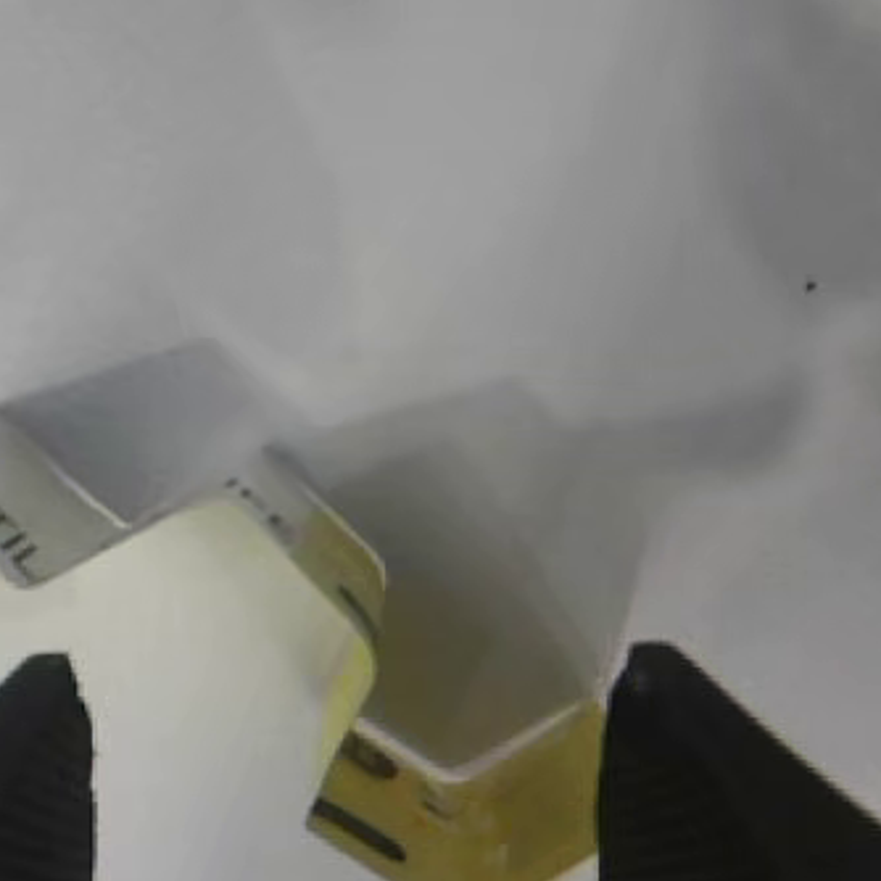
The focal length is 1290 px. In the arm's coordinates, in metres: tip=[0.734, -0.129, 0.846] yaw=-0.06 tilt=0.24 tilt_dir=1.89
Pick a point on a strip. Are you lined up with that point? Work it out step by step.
Strip: at (462, 808)
Going straight down, the gripper lands at: (356, 552)
Gap right in the image ≈ 0.013 m
Gap up in the image ≈ -0.032 m
Image right, in the arm's axes = (cos(yaw), sin(yaw)) = (cos(-0.06), sin(-0.06)) = (0.998, -0.060)
Image up, in the arm's axes = (-sin(yaw), cos(yaw)) = (0.060, 0.998)
Move = gap right × image right + gap up × image up = 0.013 × (0.998, -0.060) + (-0.032) × (0.060, 0.998) = (0.011, -0.033) m
Goal = tip + move = (0.734, -0.129) + (0.011, -0.033) = (0.745, -0.162) m
Length of the move = √(0.011² + (-0.033)²) = 0.035 m
Lined up (within 0.02 m)? 0.035 ≥ 0.02, so no
